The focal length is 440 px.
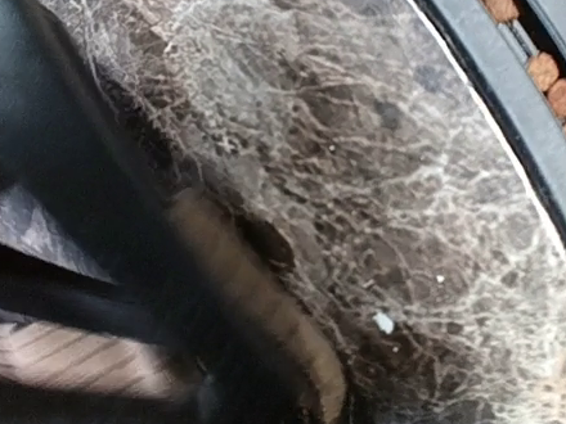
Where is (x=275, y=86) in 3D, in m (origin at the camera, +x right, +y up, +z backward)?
(-0.002, 0.027, -0.092)

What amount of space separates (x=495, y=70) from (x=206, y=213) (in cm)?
7.0

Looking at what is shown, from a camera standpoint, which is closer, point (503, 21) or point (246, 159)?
point (503, 21)

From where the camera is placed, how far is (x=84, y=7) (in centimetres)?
10.7

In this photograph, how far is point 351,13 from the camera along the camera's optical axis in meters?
0.083

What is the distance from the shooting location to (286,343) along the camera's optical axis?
0.094 metres

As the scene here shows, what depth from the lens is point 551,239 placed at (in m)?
0.078

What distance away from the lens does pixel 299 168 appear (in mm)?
93

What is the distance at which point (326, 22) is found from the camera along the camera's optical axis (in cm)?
8.6

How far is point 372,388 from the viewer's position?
0.317ft

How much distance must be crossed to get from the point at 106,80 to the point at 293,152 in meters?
0.056

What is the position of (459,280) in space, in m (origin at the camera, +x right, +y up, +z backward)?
(0.036, -0.015, -0.086)

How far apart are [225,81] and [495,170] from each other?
61mm

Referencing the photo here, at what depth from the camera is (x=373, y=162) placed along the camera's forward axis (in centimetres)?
8.8

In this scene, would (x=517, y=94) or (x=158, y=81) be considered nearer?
(x=517, y=94)

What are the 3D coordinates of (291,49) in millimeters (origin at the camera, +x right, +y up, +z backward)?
(1, 34, -89)

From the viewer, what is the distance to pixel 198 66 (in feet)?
0.320

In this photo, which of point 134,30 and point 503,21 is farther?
point 134,30

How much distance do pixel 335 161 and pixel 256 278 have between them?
0.031 meters

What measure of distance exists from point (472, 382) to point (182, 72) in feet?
0.322

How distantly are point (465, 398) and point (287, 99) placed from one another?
0.258 feet
